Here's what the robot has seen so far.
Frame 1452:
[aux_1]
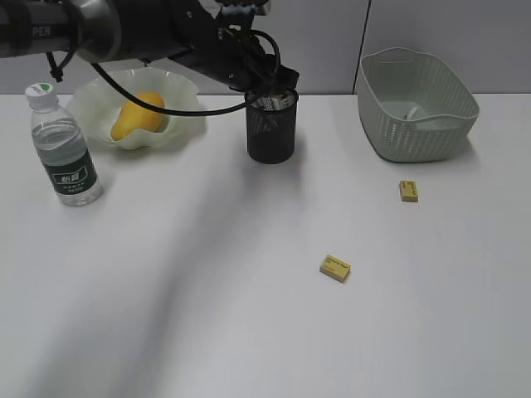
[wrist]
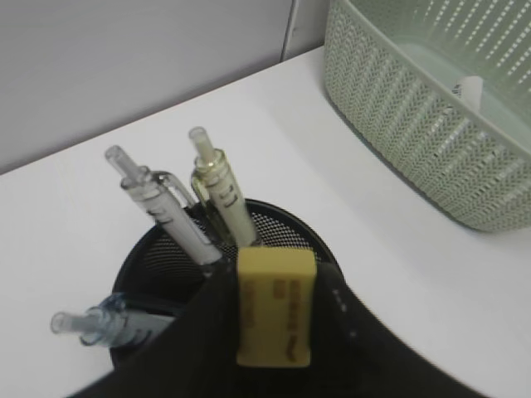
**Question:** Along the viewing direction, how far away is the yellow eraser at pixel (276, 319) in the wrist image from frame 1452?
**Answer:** about 10.9 cm

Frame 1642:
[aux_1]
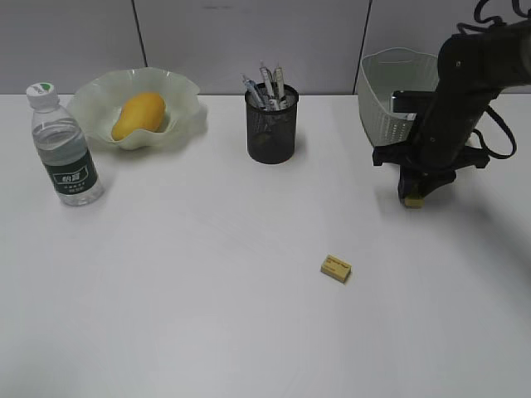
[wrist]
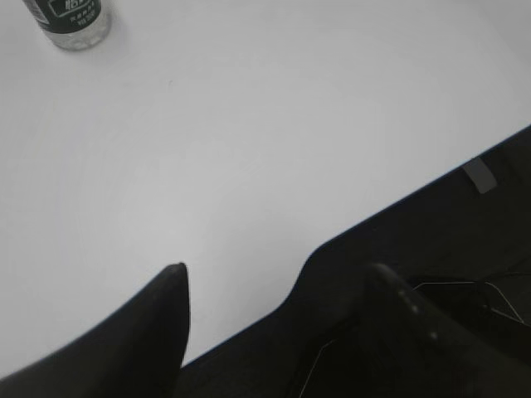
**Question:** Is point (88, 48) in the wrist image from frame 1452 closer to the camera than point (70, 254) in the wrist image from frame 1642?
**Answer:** yes

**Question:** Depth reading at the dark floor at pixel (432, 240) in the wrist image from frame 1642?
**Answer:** about 113.2 cm

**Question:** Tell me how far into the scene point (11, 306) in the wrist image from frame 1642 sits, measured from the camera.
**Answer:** about 30.0 cm

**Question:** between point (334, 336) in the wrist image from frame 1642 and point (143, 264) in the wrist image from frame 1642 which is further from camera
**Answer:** point (334, 336) in the wrist image from frame 1642

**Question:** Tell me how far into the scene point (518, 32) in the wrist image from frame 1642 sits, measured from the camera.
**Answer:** about 39.8 cm

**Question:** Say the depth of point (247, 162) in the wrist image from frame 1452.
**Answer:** about 29.2 cm

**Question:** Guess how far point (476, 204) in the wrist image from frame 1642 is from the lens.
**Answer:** about 117.3 cm

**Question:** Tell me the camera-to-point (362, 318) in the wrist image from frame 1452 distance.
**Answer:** about 8.7 cm

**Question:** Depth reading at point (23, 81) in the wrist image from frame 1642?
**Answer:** about 37.2 cm

